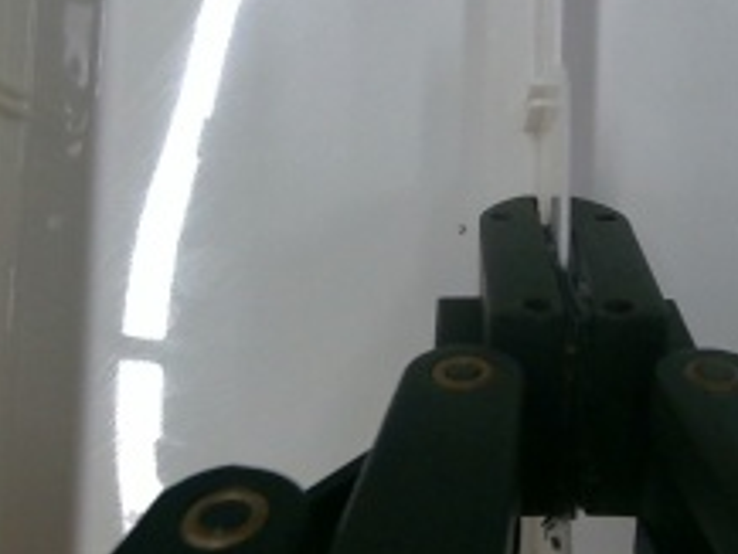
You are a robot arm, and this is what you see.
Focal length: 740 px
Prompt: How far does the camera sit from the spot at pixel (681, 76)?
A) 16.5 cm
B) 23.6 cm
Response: A)

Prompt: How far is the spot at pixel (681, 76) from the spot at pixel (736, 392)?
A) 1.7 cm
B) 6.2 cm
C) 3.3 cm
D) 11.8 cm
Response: D)

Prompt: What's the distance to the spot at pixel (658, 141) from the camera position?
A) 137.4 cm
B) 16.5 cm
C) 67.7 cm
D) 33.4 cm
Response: B)

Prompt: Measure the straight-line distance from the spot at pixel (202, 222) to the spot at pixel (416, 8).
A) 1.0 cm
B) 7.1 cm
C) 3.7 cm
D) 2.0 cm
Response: B)

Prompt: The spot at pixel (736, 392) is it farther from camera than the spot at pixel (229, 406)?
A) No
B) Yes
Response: A)

